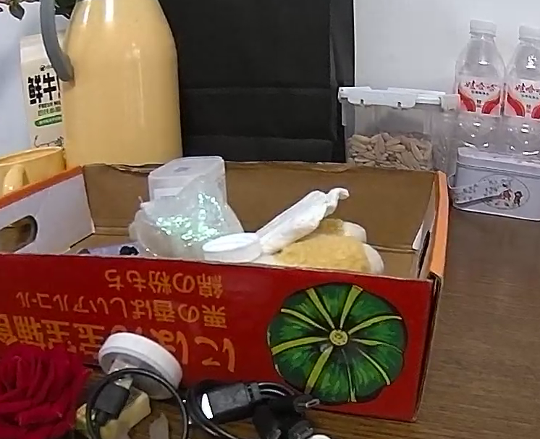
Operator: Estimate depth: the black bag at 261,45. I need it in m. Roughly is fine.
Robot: From the viewpoint of this photo, the black bag at 261,45 is 0.64 m away.
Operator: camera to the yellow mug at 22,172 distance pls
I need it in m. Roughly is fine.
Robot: In this image, the depth of the yellow mug at 22,172 is roughly 0.56 m.
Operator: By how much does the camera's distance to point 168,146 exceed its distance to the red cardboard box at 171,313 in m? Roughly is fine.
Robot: Taking the red cardboard box at 171,313 as the reference, point 168,146 is farther away by 0.38 m.
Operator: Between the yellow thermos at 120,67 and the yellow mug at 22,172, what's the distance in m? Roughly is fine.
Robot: The vector from the yellow thermos at 120,67 to the yellow mug at 22,172 has a length of 0.16 m.
